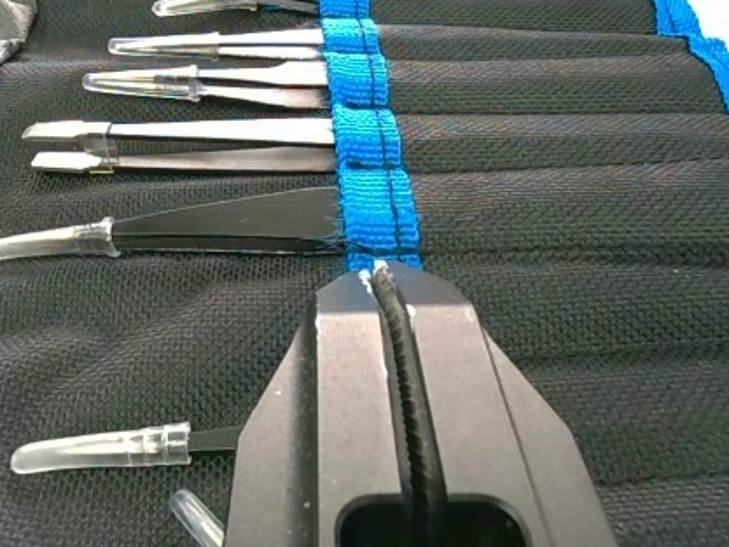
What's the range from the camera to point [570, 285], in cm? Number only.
11.8
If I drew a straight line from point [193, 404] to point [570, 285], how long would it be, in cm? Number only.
6.4
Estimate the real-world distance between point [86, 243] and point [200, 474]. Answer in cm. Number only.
4.7
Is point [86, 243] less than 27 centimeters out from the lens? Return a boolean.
true
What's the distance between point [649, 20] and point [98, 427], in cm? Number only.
16.3
